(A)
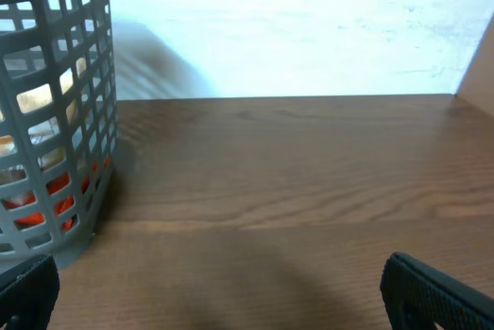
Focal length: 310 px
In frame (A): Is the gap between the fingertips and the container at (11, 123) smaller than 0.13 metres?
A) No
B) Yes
A
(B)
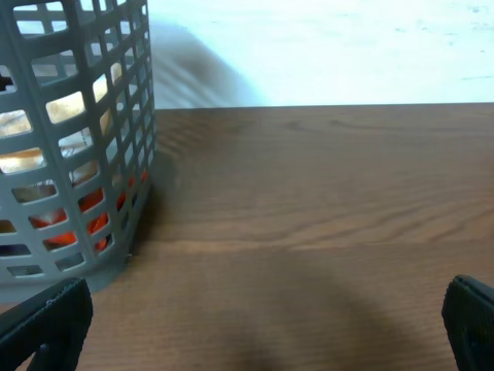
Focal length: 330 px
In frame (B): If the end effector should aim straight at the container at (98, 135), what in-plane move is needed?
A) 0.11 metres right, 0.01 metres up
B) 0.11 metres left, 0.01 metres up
B
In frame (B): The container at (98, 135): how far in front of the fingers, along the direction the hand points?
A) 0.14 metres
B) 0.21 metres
A
